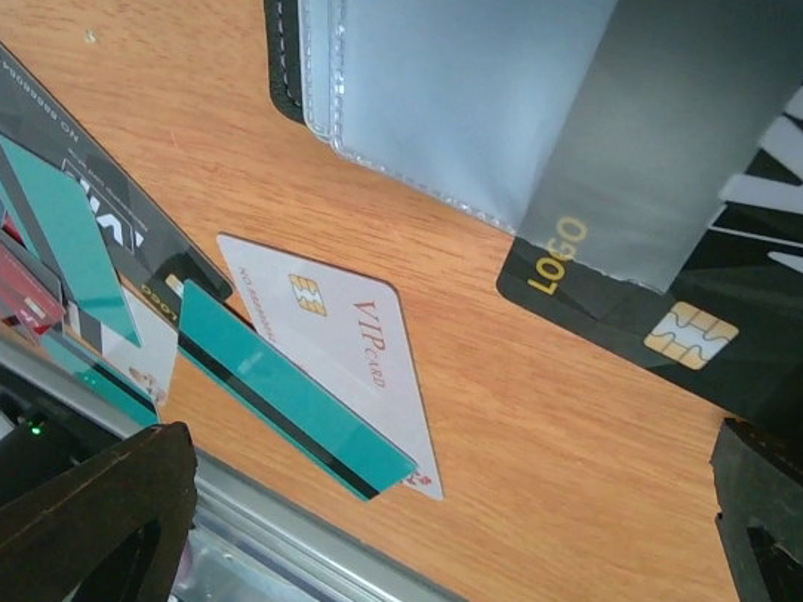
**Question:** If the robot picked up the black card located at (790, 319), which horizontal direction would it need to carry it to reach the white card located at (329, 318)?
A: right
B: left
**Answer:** B

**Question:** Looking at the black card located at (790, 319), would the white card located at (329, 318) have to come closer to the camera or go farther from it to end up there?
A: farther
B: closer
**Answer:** B

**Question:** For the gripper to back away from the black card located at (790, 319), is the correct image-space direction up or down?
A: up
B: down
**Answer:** B

